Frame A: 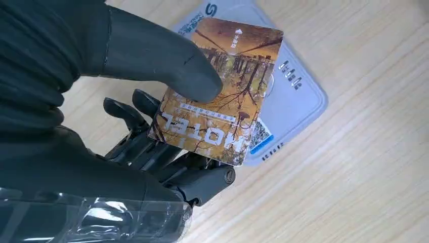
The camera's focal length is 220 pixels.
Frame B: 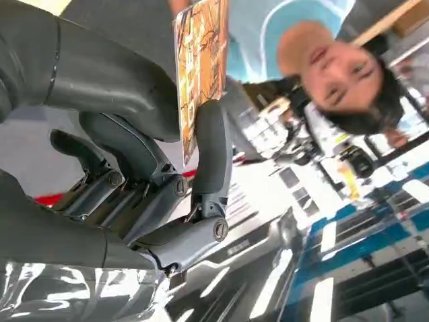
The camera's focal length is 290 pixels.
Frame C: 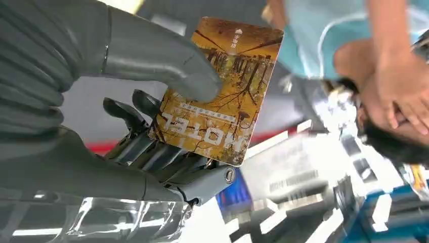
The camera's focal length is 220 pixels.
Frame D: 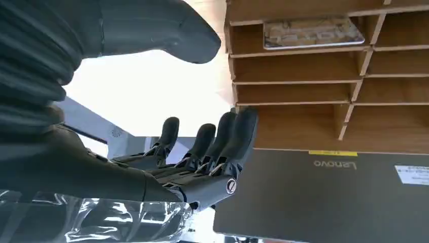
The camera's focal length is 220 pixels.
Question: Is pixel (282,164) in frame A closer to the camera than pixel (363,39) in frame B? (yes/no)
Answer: Yes.

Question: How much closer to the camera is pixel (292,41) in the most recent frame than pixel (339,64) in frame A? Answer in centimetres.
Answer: 5.6 centimeters.

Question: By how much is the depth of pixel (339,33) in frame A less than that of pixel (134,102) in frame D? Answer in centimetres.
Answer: 31.1 centimeters.

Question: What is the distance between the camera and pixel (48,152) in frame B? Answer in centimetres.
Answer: 237.4 centimeters.

